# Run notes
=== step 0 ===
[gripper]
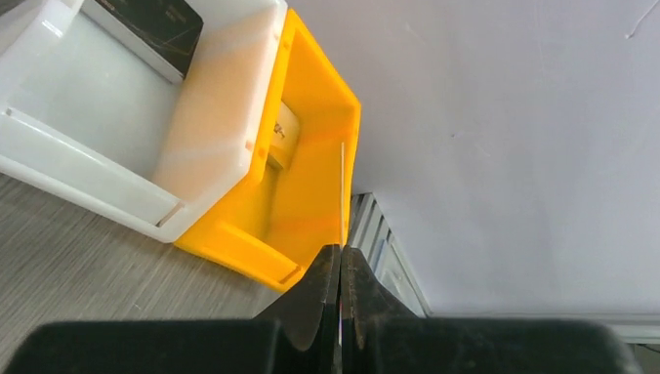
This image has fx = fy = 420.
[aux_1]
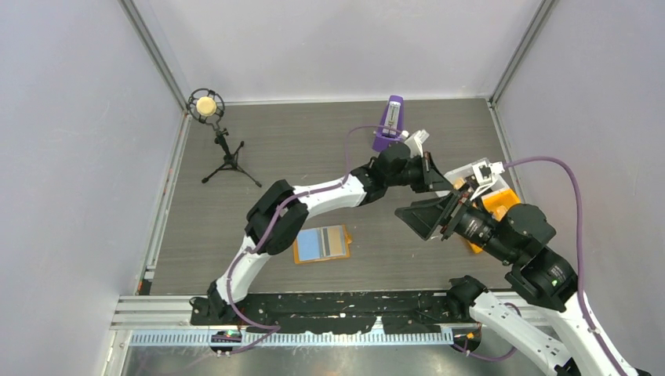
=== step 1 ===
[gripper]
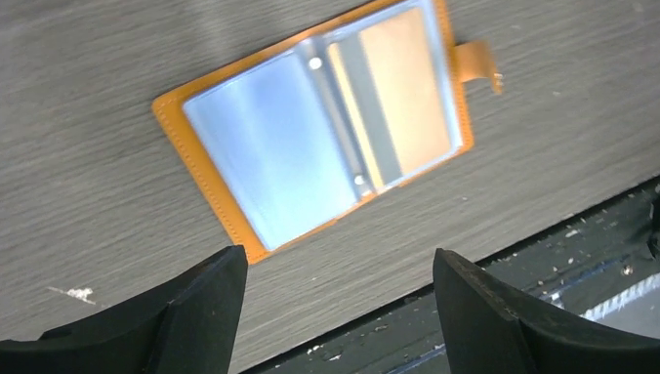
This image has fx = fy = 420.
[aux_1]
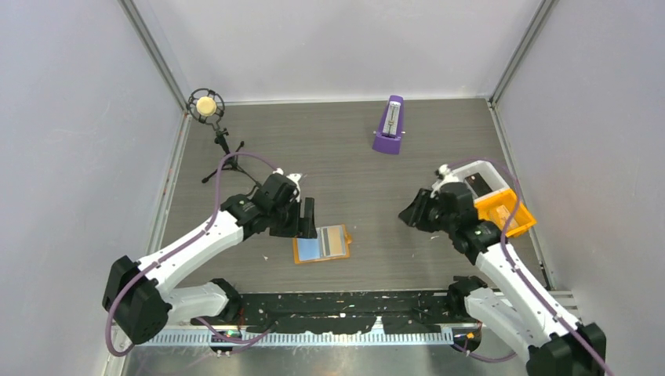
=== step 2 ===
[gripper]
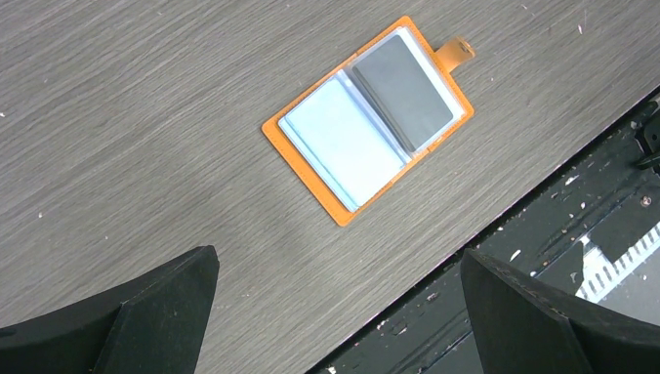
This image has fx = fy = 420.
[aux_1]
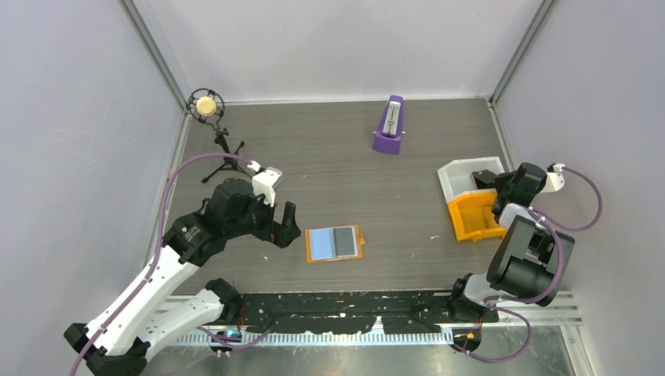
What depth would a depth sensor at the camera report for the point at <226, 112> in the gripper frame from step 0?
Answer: It's 26.9 cm away.
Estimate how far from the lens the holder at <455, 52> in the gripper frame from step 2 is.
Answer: Roughly 36.1 cm.
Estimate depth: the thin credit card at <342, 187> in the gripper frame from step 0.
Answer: That's 35.0 cm.
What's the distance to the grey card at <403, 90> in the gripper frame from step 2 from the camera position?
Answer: Depth: 35.2 cm.
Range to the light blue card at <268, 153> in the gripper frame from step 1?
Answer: About 22.1 cm from the camera.
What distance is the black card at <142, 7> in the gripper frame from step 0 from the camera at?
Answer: The camera is 27.2 cm from the black card at <142, 7> in the gripper frame from step 0.
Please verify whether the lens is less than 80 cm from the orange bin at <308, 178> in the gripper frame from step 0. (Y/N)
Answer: Y
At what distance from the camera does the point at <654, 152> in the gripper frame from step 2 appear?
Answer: Around 41.2 cm.
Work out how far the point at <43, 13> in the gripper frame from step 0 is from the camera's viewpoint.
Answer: Looks like 16.2 cm.
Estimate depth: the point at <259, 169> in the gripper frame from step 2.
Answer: Around 33.6 cm.
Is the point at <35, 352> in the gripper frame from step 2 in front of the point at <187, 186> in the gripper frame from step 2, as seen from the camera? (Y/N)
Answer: Y
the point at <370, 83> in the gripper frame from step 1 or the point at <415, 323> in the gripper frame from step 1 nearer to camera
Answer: It's the point at <370, 83> in the gripper frame from step 1.
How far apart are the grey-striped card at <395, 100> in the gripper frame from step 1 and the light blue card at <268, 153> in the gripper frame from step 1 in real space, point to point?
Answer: About 7.5 cm, straight-line.
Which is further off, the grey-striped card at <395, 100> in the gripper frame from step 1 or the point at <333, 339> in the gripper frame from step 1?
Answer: That's the point at <333, 339> in the gripper frame from step 1.
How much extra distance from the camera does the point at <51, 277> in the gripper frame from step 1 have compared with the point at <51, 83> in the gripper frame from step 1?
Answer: by 2.9 cm
